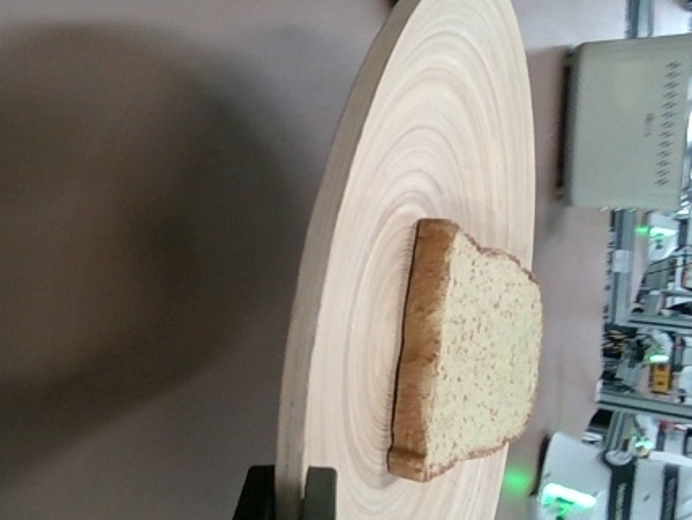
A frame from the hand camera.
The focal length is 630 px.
Is point (689, 119) at a shallower depth than point (252, 360)?
Answer:
no
What distance separates point (252, 360) from point (162, 329)?
Answer:
about 0.070 m
Give me the range from the camera to point (162, 329).
Answer:
about 0.270 m
what is distance of point (28, 454) to the camera
Answer:
about 0.215 m
Is point (519, 306) in front of point (33, 300), as seen from the camera?
Answer:
no
Give the depth of point (161, 73) relative to the camera.
Answer:
about 0.260 m
